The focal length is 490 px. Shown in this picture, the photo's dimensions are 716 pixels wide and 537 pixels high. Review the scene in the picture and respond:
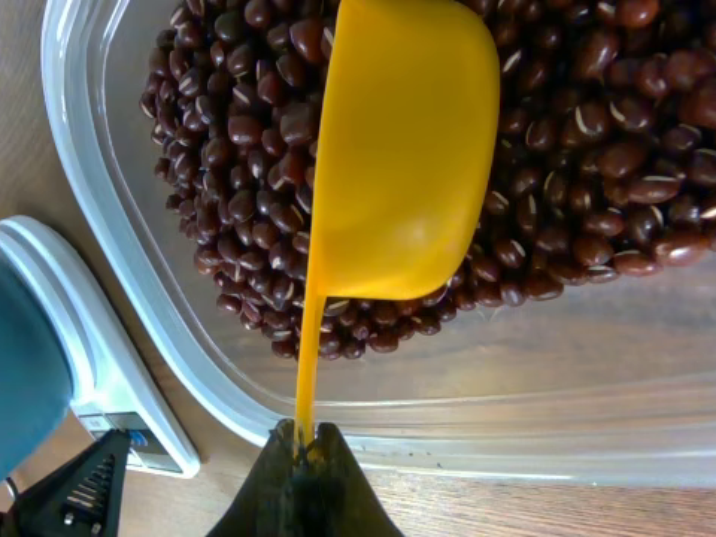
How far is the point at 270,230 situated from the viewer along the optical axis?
113mm

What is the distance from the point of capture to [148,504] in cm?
46.1

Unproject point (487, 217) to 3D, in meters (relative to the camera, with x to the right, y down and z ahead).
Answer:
(0.027, -0.011, 0.107)

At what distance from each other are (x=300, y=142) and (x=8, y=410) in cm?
27.2

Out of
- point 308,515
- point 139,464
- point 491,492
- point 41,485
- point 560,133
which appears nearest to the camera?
point 308,515

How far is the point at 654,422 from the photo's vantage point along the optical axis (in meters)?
0.141

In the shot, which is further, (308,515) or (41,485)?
(41,485)

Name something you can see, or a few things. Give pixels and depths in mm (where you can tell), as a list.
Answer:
- clear tub [140,300]
- red-brown beans [586,136]: 89 mm
- yellow scoop [407,142]: 86 mm

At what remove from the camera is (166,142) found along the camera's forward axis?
12.3cm

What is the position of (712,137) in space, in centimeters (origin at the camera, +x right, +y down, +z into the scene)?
(5.4, -2.0, 7.8)

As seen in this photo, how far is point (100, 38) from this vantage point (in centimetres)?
10.2

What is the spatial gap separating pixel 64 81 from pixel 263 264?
0.063m

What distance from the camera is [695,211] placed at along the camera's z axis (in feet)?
0.271

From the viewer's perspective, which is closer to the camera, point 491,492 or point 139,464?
point 491,492

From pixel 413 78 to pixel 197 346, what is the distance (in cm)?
8.9

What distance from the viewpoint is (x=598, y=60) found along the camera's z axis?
83mm

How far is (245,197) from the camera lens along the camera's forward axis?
0.114 meters

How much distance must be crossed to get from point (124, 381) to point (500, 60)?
30.2 cm
